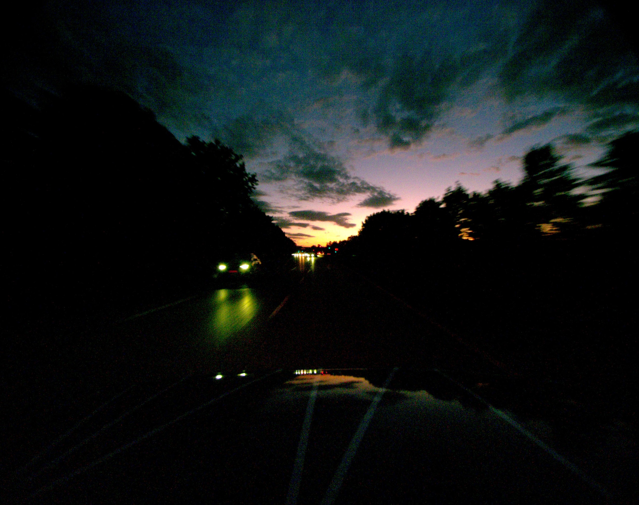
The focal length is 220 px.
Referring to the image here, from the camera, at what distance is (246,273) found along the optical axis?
13124 mm

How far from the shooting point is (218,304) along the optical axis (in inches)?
301

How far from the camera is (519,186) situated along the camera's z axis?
1895 centimetres

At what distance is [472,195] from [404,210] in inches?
874

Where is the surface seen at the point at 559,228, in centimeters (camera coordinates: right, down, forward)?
(1859, -203, 1746)

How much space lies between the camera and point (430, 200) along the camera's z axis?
3463 cm

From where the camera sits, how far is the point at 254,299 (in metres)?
8.26

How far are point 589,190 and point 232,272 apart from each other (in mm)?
22528

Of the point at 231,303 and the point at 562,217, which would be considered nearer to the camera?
the point at 231,303

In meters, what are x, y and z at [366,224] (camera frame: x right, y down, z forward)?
(13.15, -8.69, 64.64)

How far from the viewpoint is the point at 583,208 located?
15.5 metres

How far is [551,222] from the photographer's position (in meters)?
19.2

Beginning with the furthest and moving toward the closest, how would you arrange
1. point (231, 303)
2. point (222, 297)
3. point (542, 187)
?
point (542, 187) > point (222, 297) > point (231, 303)

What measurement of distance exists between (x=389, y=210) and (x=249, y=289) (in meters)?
55.8

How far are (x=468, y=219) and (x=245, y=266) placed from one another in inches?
1130

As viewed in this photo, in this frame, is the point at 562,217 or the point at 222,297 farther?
the point at 562,217

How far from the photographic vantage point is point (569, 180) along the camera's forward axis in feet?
61.5

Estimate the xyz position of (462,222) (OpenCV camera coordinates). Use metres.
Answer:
(18.50, -4.20, 29.19)

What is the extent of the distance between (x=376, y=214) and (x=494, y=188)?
38.4 metres

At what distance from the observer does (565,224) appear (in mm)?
17088

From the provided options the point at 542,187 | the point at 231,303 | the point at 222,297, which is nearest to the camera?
the point at 231,303

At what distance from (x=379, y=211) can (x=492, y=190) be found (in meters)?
38.1
